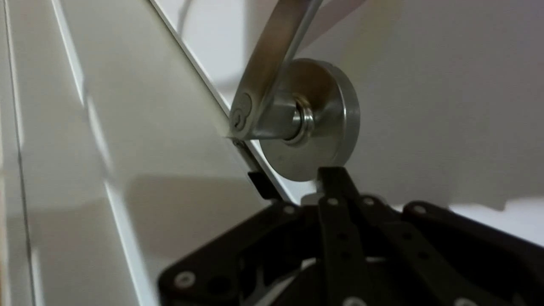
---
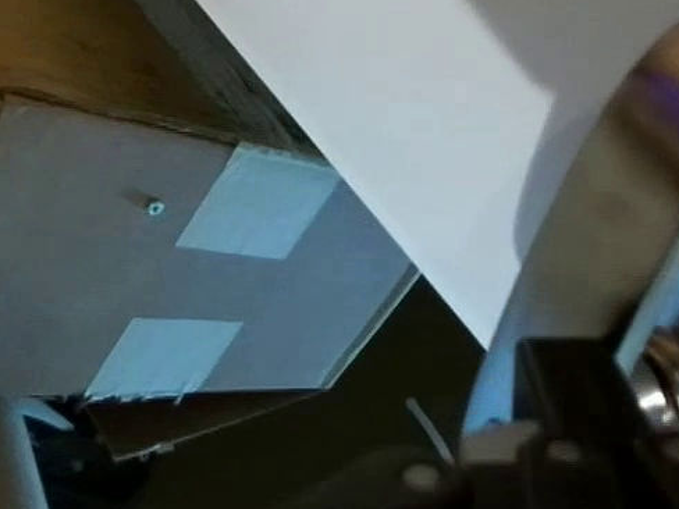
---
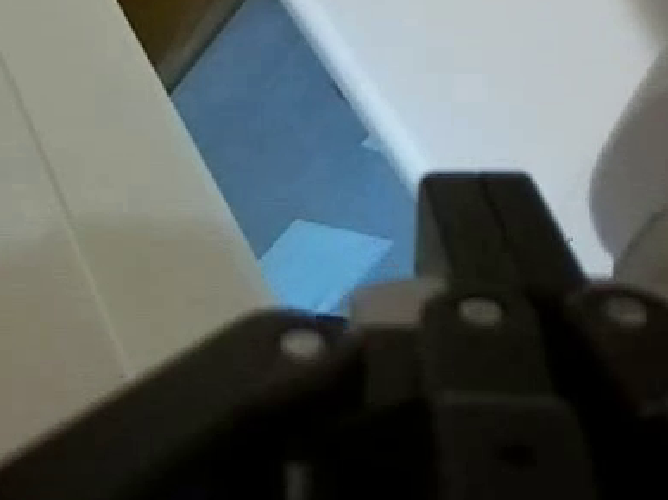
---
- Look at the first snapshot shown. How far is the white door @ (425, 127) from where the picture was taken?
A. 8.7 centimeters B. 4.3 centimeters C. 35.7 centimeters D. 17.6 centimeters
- D. 17.6 centimeters
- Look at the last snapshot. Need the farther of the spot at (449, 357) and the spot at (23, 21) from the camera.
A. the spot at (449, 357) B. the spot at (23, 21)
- B. the spot at (23, 21)
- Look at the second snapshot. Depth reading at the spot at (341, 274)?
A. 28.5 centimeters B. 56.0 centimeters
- B. 56.0 centimeters
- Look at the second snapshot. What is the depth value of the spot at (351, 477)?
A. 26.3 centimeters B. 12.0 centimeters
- B. 12.0 centimeters
